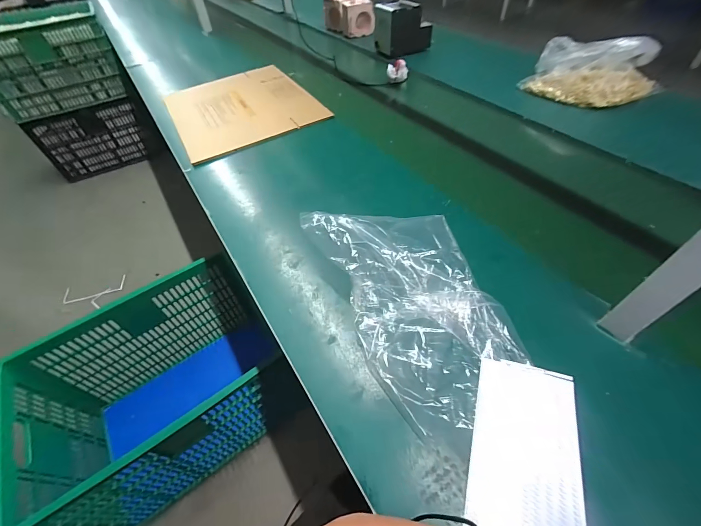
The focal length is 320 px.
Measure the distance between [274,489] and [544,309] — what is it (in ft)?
2.99

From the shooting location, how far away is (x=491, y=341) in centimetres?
45.4

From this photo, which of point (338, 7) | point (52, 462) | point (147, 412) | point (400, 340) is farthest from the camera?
point (338, 7)

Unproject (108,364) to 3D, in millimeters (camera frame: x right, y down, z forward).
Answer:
(-794, 333, 1040)

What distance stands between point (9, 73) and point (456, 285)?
2365 millimetres

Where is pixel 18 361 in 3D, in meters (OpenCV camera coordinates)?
(-0.875, 0.259, 0.837)

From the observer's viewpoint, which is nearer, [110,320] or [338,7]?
[110,320]

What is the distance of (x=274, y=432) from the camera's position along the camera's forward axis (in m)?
1.04

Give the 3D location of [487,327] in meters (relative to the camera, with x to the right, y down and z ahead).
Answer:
(0.198, 0.093, 0.461)

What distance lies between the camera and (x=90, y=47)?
167.3 cm

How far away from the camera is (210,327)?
3.991ft

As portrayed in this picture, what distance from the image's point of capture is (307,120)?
0.91m

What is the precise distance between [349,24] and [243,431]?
1596mm

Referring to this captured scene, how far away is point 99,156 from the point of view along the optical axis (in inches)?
79.11

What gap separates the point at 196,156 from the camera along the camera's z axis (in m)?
0.82

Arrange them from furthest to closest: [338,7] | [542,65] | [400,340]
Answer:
[338,7], [542,65], [400,340]

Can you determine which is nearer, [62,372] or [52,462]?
[52,462]

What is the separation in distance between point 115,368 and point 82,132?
5.307 ft

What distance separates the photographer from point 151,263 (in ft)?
5.08

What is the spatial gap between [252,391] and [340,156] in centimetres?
67.5

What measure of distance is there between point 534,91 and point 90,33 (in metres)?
2.13

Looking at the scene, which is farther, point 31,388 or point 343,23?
point 343,23

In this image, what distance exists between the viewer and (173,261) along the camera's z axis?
1.58m
